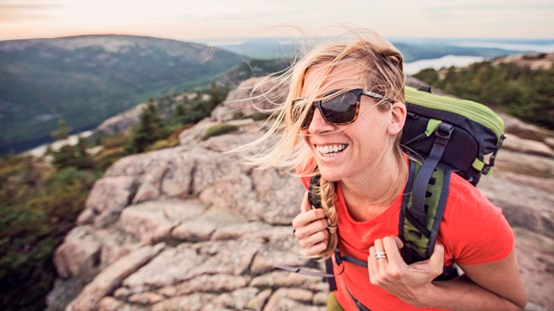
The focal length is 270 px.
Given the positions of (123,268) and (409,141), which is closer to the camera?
(409,141)

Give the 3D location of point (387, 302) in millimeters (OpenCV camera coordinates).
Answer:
(866, 1158, 2102)

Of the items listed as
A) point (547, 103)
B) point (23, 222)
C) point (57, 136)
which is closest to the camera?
point (23, 222)

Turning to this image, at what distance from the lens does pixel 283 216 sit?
19.7 ft

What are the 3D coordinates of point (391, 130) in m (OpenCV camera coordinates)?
(0.77, -0.17, 1.81)

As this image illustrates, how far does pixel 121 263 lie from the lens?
559cm

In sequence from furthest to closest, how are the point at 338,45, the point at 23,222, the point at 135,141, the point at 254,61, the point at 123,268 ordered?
the point at 135,141, the point at 23,222, the point at 123,268, the point at 254,61, the point at 338,45

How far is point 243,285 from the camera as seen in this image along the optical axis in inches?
173

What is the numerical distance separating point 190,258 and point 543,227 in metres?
6.58

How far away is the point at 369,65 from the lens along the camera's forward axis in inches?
68.2

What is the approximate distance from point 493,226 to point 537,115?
15.0 meters

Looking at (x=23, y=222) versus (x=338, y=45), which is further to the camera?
(x=23, y=222)

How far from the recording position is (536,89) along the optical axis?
1297 centimetres

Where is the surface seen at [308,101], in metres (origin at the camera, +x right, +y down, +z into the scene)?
(0.21, -0.35, 1.75)

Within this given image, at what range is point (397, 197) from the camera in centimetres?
186

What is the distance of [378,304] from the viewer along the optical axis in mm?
2170

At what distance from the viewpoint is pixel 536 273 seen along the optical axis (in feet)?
12.5

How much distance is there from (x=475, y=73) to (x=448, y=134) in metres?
29.0

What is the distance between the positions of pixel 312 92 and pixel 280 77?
21.6 inches

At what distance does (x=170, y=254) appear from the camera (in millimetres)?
5520

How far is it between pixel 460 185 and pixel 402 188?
339 millimetres

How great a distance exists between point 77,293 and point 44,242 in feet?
7.88

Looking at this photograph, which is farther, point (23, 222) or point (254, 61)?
point (23, 222)
